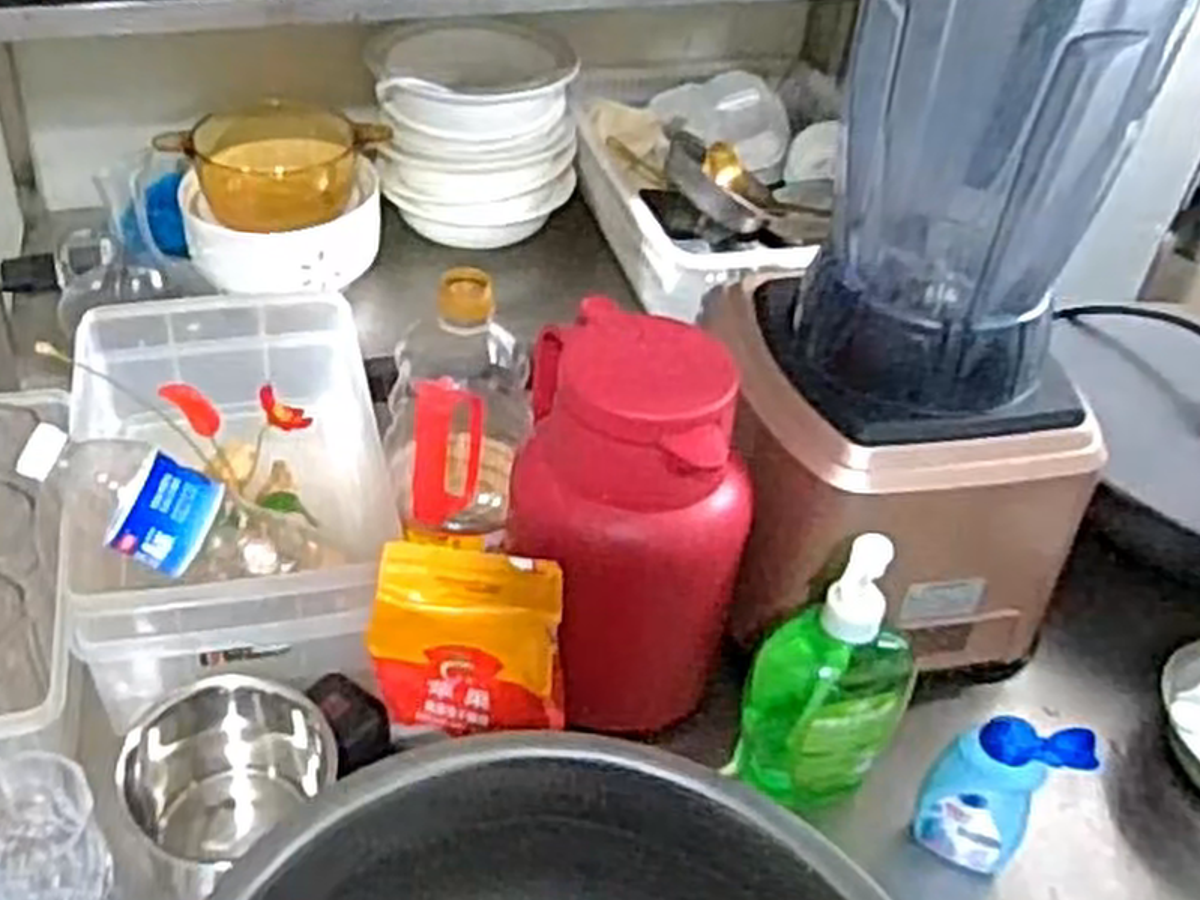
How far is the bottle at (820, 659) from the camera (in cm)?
67.1
